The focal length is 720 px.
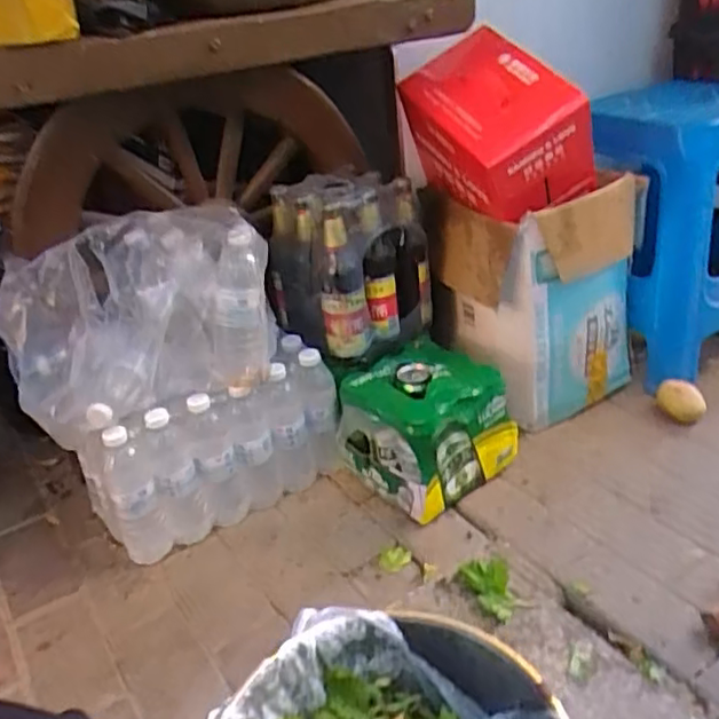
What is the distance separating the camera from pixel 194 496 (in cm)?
106.1

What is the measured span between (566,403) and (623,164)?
0.409 metres

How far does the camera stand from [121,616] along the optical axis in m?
0.988

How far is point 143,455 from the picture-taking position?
38.92 inches

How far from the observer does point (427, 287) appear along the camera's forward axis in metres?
1.136

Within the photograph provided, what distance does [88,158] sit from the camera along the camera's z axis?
3.651 feet

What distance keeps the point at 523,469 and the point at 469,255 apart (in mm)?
345

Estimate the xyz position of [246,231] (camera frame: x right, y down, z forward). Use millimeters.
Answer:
(-149, -169, 959)

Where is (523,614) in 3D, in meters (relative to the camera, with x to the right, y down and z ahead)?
(0.202, 0.314, 0.892)

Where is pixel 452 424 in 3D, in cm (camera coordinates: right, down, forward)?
(13.1, 9.1, 102.0)

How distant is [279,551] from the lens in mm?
1043

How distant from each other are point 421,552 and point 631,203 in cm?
61.2

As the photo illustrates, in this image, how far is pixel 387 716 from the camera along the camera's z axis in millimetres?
582

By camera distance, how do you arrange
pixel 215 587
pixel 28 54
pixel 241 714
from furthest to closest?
pixel 215 587
pixel 28 54
pixel 241 714

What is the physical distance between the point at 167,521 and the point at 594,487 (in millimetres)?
644

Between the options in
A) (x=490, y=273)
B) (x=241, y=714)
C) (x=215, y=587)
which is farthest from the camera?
(x=490, y=273)

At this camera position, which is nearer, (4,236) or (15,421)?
(4,236)

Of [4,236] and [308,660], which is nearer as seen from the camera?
[308,660]

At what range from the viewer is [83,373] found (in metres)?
0.993

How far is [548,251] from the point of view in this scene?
42.12 inches

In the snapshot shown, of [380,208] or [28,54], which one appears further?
[380,208]

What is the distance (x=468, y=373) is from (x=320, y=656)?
571 mm

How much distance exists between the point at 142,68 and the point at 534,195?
569mm
